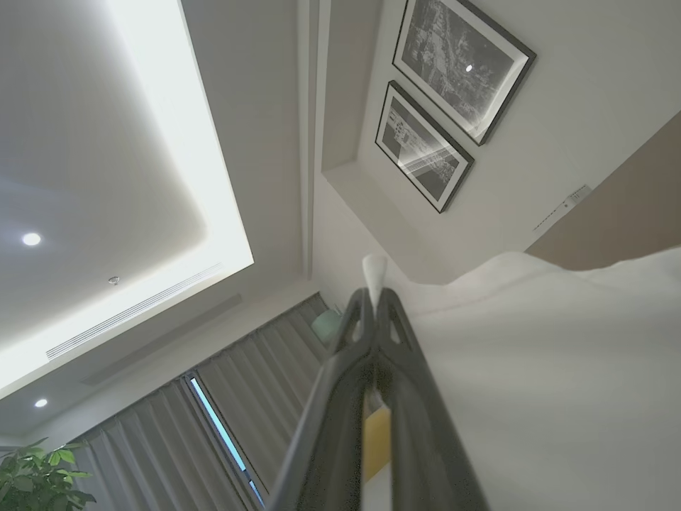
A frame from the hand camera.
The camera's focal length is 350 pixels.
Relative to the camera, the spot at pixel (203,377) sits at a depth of 3.5 meters.
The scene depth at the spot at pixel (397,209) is 2.3 meters.
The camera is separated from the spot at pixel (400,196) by 2.2 meters.
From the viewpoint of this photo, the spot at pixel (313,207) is 2.8 meters away.
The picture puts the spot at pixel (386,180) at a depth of 2.2 meters.
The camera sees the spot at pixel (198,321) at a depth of 3.5 meters.
